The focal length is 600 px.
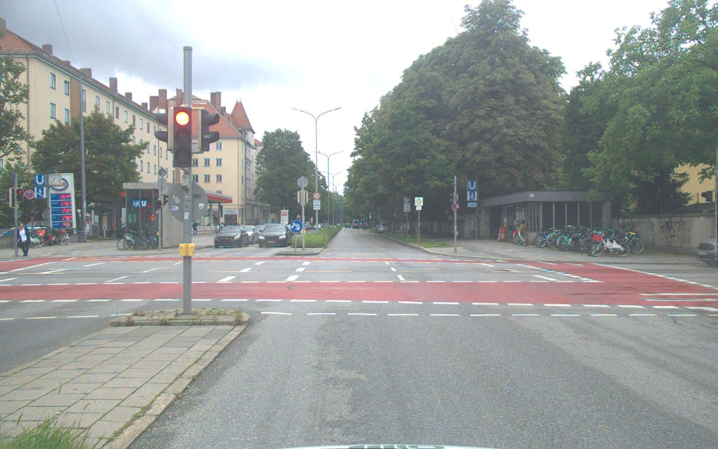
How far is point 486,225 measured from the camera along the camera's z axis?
47.2m

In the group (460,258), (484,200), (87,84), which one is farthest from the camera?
(87,84)

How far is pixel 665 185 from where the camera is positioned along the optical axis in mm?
31570

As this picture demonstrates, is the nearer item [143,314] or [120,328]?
[120,328]

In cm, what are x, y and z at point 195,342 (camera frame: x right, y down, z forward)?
(-207, 142, 738)

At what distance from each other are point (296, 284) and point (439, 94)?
129 ft

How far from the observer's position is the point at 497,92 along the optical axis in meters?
50.9

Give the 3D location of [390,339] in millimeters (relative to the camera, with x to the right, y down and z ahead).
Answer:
(333, 1482, 7949)

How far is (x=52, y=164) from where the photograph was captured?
49698mm

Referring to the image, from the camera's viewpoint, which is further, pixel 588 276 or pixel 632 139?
pixel 632 139

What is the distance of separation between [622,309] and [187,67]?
8.31 meters

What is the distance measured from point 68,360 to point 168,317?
8.38 feet

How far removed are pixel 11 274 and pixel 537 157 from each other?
37.7m

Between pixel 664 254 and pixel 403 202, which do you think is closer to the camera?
pixel 664 254

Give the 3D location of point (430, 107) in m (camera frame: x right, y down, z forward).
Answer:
(5.57, -9.12, 51.17)

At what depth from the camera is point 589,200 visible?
3267cm

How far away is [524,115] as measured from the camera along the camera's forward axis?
161 ft

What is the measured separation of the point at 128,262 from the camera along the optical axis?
2417 cm

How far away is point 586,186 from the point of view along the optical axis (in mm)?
38954

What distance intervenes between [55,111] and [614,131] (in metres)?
53.5

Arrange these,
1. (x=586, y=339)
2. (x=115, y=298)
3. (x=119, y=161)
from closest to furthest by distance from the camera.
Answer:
(x=586, y=339) < (x=115, y=298) < (x=119, y=161)

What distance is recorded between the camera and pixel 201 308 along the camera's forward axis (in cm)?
986

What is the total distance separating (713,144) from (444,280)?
1805cm
